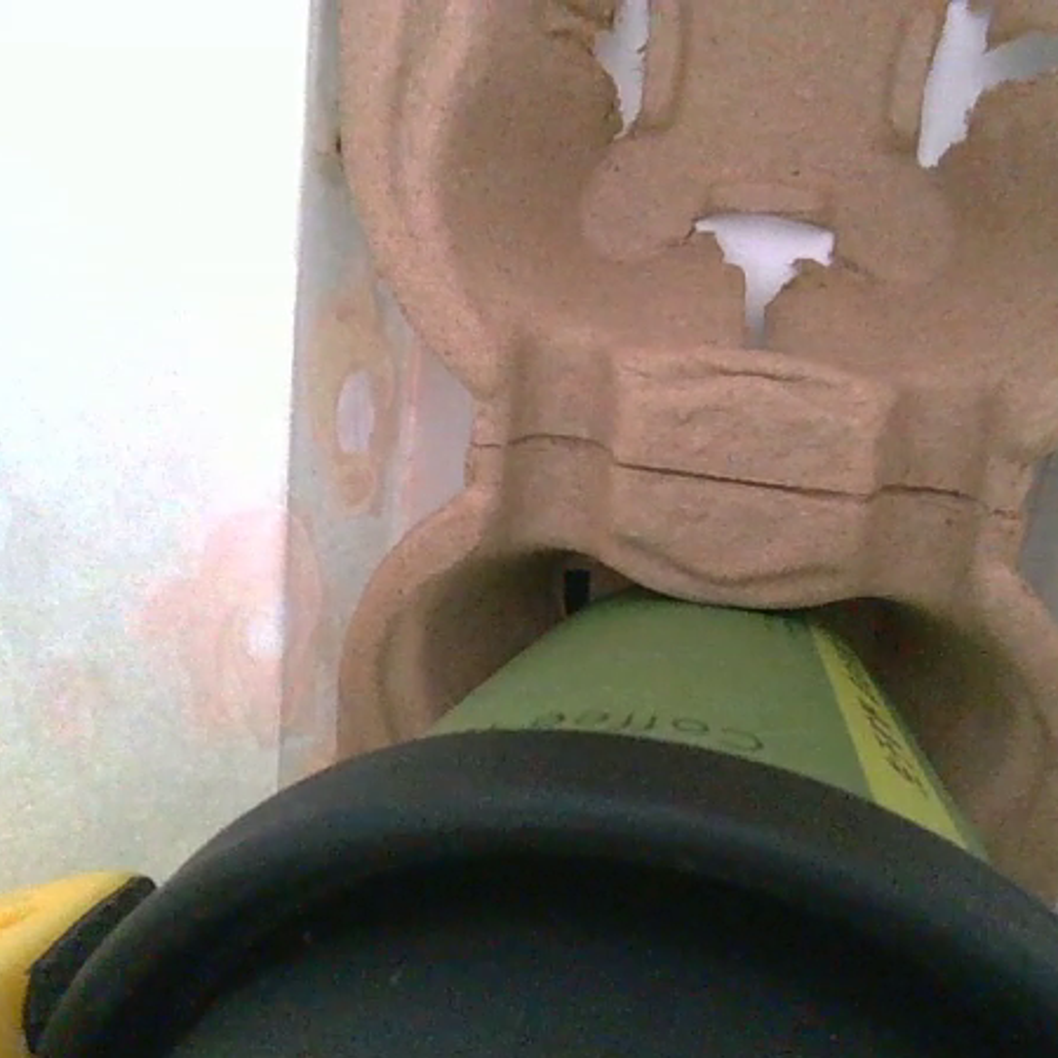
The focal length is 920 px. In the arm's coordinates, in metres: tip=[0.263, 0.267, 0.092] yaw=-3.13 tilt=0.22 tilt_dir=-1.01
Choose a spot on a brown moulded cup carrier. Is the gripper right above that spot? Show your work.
Brown moulded cup carrier: at (1009, 288)
Spot straight below the gripper: (659, 639)
Gap right in the picture ≈ 0.054 m
Gap up in the picture ≈ 0.062 m
Picture right, in the arm's axes = (cos(yaw), sin(yaw)) = (cos(-3.13), sin(-3.13)) = (-1.000, -0.012)
Picture up, in the arm's axes = (-sin(yaw), cos(yaw)) = (0.012, -1.000)
Move = gap right × picture right + gap up × picture up = 0.054 × (-1.000, -0.012) + 0.062 × (0.012, -1.000) = (-0.053, -0.063) m
Goal = tip + move = (0.263, 0.267) + (-0.053, -0.063) = (0.210, 0.204) m
Length of the move = √((-0.053)² + (-0.063)²) = 0.082 m
Lined up (within 0.02 m)? 0.082 ≥ 0.02, so no
